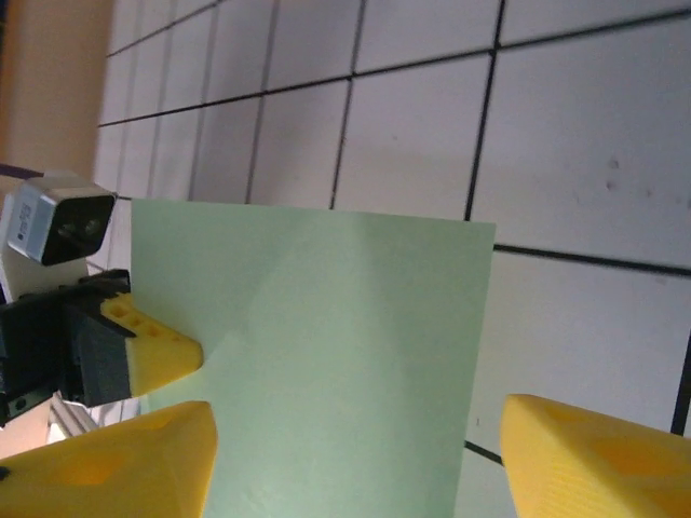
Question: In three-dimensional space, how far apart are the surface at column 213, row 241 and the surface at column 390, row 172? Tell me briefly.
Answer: They're about 111 mm apart.

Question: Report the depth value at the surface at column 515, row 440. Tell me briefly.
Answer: Around 85 mm.

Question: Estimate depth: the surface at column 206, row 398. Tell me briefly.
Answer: It's about 238 mm away.

